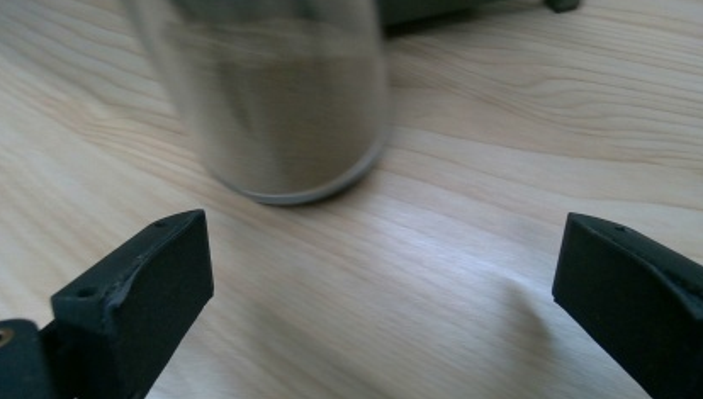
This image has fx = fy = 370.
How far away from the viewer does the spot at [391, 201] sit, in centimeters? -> 16 centimeters.
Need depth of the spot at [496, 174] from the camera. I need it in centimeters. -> 16 centimeters.
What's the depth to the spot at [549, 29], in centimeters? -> 21 centimeters.
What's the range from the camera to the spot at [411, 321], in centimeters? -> 13 centimeters.
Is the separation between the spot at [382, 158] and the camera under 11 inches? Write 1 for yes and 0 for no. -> 1
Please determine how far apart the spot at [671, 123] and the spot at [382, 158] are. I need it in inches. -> 5 inches.
